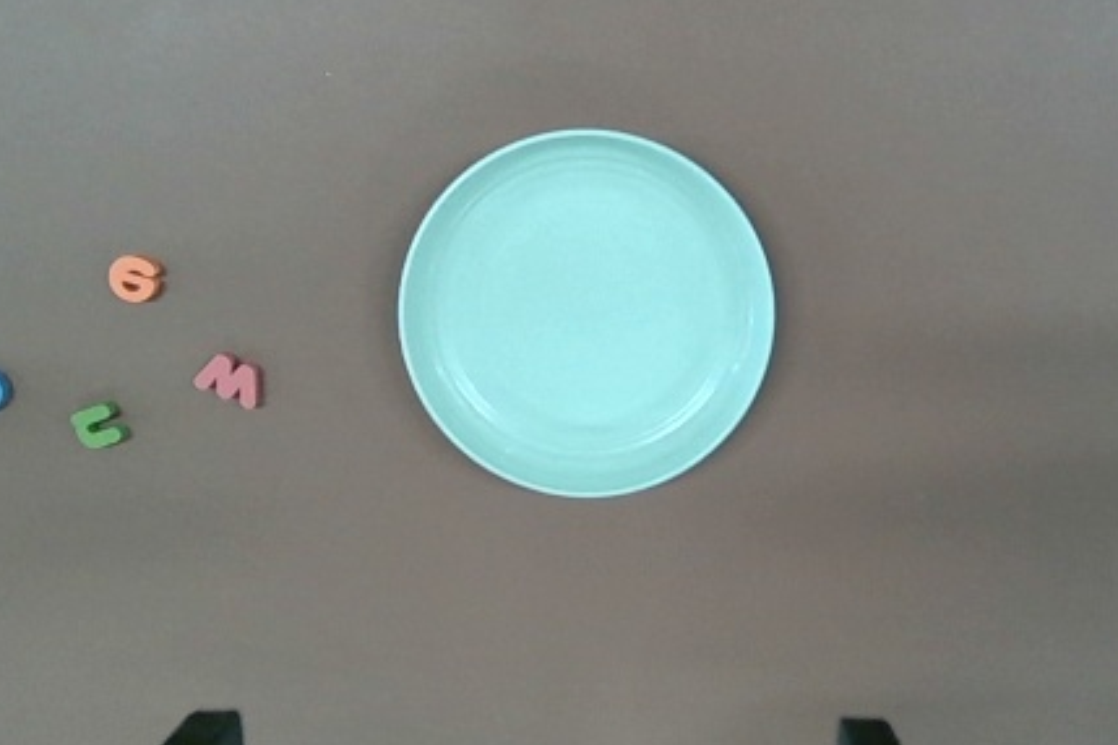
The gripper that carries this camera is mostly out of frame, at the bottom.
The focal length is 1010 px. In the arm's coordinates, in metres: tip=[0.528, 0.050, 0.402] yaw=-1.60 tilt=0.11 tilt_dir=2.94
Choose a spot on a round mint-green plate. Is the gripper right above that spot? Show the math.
Round mint-green plate: pixel (585, 277)
Spot straight below the gripper: (603, 317)
Gap right in the picture ~ -0.010 m
Gap up in the picture ~ 0.023 m
Picture right, in the arm's axes = (cos(yaw), sin(yaw)) = (cos(-1.60), sin(-1.60)) = (-0.029, -1.000)
Picture up, in the arm's axes = (-sin(yaw), cos(yaw)) = (1.000, -0.029)
Move = gap right * picture right + gap up * picture up = -0.010 * (-0.029, -1.000) + 0.023 * (1.000, -0.029) = (0.023, 0.009) m
Target = tip + move = (0.528, 0.050) + (0.023, 0.009) = (0.551, 0.059) m
Length of the move = sqrt(0.023**2 + 0.009**2) = 0.025 m
Lined up (within 0.02 m)? 0.025 >= 0.02, so no
